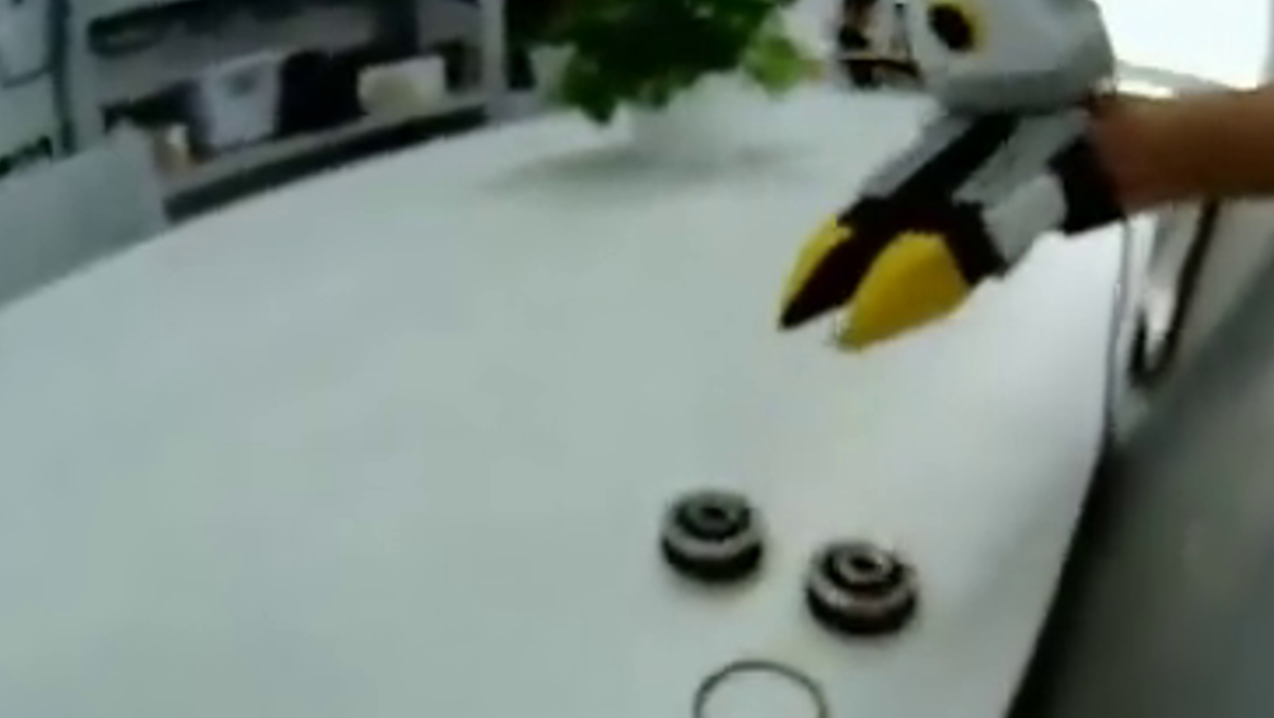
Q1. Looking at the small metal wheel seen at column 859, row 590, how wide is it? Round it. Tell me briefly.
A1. Probably around 4 cm.

